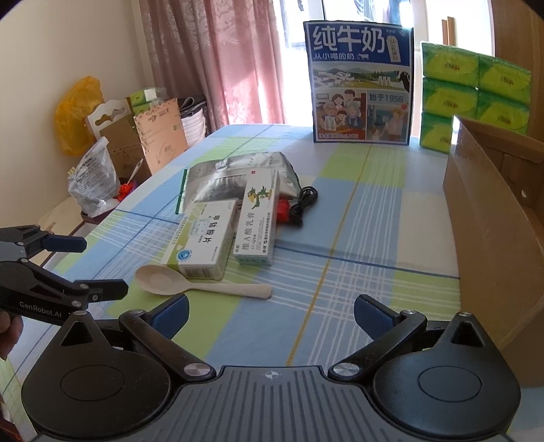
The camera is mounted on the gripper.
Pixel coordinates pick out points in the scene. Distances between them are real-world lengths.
I want to know how far the point at x=487, y=183 is from the point at x=303, y=81. Around 153.5 centimeters
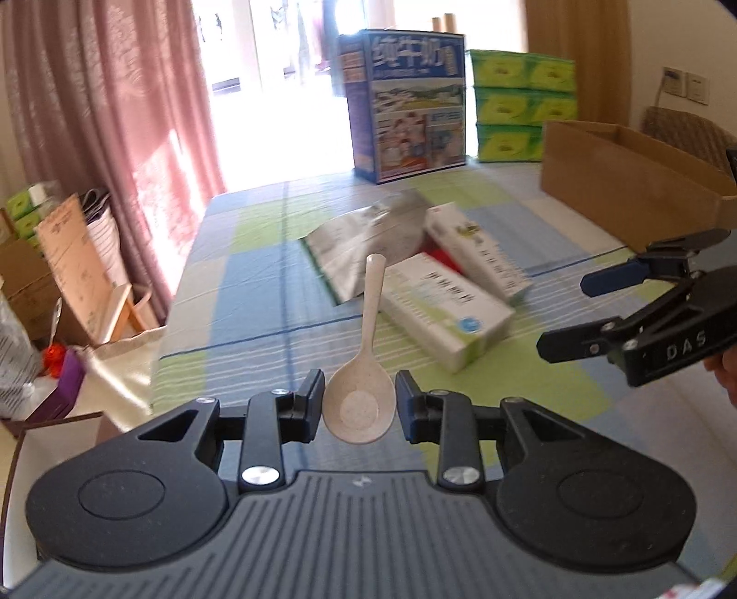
I want to know how far the point at x=544, y=405 is from the point at x=577, y=236. Around 29.2 centimeters
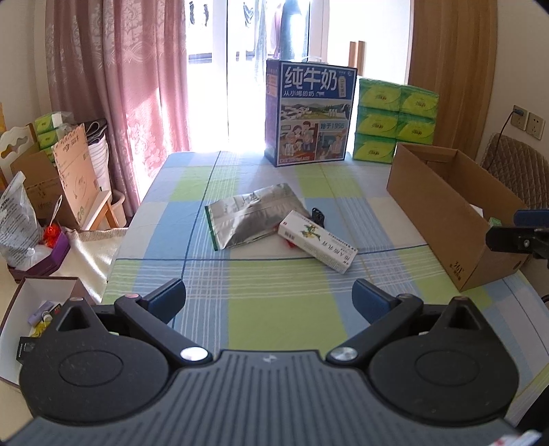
I want to know how far the point at x=402, y=203 is from the point at x=238, y=62. Around 150.2 centimeters
